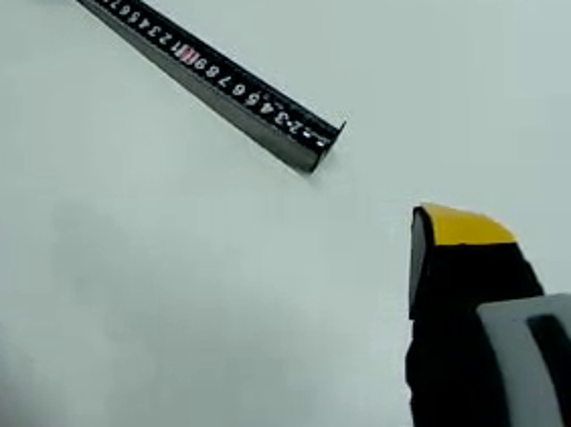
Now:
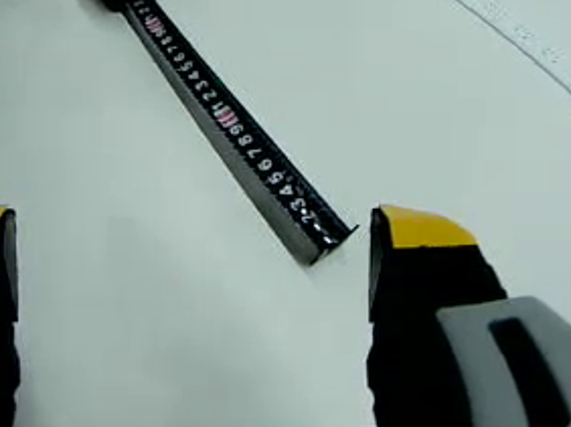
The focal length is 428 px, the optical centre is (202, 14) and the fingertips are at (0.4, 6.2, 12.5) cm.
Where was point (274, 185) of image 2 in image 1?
[253, 106]
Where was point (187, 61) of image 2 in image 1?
[134, 12]
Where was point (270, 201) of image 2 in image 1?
[254, 121]
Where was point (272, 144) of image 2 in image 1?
[240, 69]
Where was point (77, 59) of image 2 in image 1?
[19, 36]
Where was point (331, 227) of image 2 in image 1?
[320, 131]
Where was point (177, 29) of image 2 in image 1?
out of view
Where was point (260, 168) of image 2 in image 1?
[235, 94]
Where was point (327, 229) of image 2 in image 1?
[317, 134]
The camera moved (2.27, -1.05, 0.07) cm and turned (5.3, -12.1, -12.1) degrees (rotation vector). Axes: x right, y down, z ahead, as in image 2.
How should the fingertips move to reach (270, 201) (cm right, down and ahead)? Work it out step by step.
Match in image 1: (254, 121)
Lens distortion: too large to triangulate
Depth ~ 21.0 cm
Right of the camera ~ 3.6 cm
Down from the camera ~ 9.9 cm
From the fingertips = (right, down, depth) - fingertips = (3.6, 9.9, 21.0) - (0.4, 6.2, 12.5) = (3.2, 3.7, 8.5) cm
Between the fingers? no
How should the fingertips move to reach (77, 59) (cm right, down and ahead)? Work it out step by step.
Match in image 1: (19, 36)
Lens distortion: too large to triangulate
Depth ~ 29.6 cm
Right of the camera ~ -8.9 cm
Down from the camera ~ 3.2 cm
From the fingertips = (right, down, depth) - fingertips = (-8.9, 3.2, 29.6) - (0.4, 6.2, 12.5) = (-9.3, -3.0, 17.1) cm
Between the fingers? no
